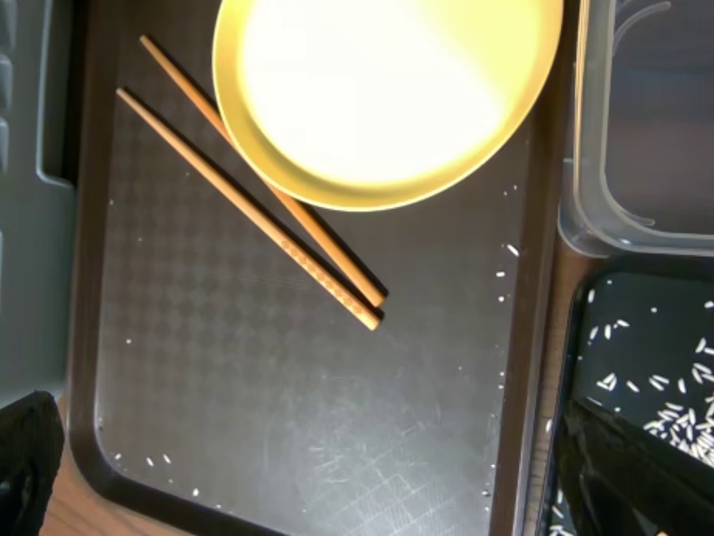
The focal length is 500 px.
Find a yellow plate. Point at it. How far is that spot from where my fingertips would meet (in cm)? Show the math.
Where the fingertips would meet: at (300, 439), depth: about 9.5 cm
Yellow plate: at (379, 73), depth: about 27.7 cm
Ahead = object depth - fingertip depth = 27.7 - 9.5 = 18.2 cm
Right of the fingertips: about 4.3 cm
Down from the fingertips: about -13.6 cm
Distance = sqrt(ahead^2 + right^2 + down^2) = sqrt(18.2^2 + 4.3^2 + (-13.6)^2) = 23.1 cm
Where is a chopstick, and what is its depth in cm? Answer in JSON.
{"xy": [249, 209], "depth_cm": 30.9}
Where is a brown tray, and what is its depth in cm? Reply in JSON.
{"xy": [334, 428], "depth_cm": 29.0}
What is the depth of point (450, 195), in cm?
26.3
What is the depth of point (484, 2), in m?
0.253
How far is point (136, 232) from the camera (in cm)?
34.7
